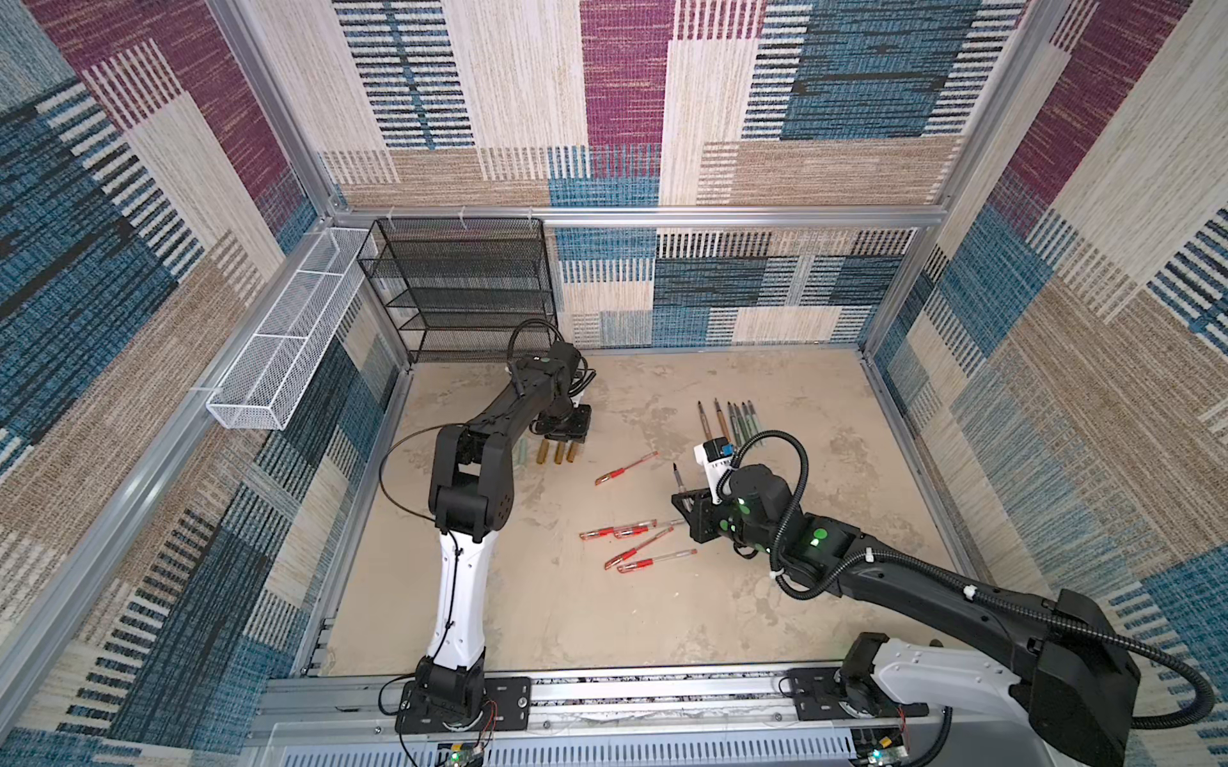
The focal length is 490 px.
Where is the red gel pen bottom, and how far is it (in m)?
(636, 564), 0.887 m
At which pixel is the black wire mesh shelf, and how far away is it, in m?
(484, 287), 1.114 m
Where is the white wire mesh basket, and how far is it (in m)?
(259, 387), 0.713 m
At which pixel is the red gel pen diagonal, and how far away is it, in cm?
(629, 553), 90.2 cm
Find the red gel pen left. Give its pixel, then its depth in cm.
(615, 533), 92.1 cm
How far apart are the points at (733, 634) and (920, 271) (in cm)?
85.0
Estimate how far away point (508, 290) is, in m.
1.121
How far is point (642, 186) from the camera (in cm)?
93.3
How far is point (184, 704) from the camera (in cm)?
63.1
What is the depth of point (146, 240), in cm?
58.6
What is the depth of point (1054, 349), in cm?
73.4
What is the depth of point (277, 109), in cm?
78.5
